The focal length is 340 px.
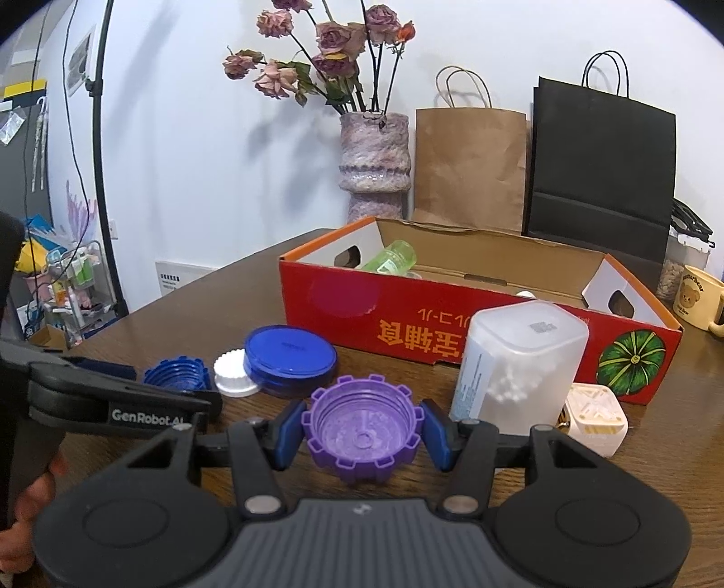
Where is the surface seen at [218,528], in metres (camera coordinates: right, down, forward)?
(-0.025, 0.034, 0.046)

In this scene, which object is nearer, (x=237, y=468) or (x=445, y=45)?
(x=237, y=468)

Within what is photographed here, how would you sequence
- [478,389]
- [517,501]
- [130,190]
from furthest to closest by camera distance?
[130,190], [478,389], [517,501]

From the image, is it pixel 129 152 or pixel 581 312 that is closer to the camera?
pixel 581 312

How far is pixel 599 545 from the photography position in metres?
0.037

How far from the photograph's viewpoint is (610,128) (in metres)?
0.342

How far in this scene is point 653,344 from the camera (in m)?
0.174

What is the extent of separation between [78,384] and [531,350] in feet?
0.601

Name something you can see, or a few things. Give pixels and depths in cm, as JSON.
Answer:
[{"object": "purple notched plastic cap", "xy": [362, 433], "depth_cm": 13.6}, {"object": "small white cube-shaped plug", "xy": [593, 420], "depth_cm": 14.9}]

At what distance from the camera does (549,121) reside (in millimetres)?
387

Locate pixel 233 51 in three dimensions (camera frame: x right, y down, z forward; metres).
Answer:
(-0.346, -0.730, 0.616)

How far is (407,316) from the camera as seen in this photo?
9.49 inches

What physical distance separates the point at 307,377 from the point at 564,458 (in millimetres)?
164

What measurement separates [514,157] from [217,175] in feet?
2.483

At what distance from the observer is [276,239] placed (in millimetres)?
825

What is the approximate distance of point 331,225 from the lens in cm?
74.4

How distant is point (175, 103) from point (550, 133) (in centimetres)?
102.9

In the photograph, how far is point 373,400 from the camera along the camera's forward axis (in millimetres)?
145
